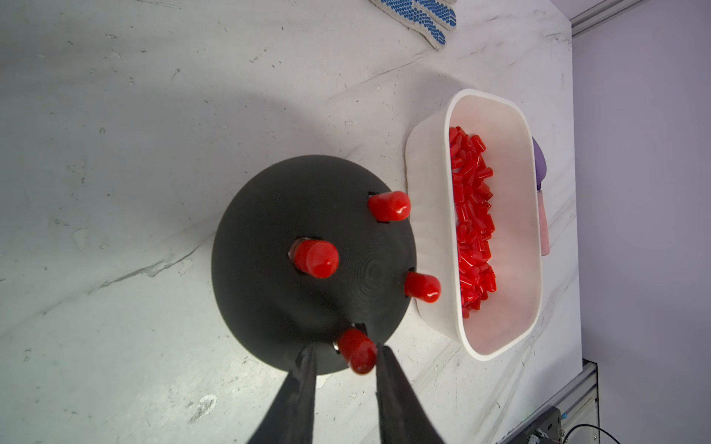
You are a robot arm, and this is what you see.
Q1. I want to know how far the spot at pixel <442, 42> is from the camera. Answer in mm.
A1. It's roughly 313 mm from the lens.

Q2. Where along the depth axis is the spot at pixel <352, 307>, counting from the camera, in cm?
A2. The spot at pixel <352, 307> sits about 10 cm away.

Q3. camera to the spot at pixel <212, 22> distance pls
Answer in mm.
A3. 184 mm, roughly.

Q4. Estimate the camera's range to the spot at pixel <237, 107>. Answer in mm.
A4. Somewhere near 192 mm.

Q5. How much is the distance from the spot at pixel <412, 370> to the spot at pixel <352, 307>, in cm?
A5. I get 22 cm.

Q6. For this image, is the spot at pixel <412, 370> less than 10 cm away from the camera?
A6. no

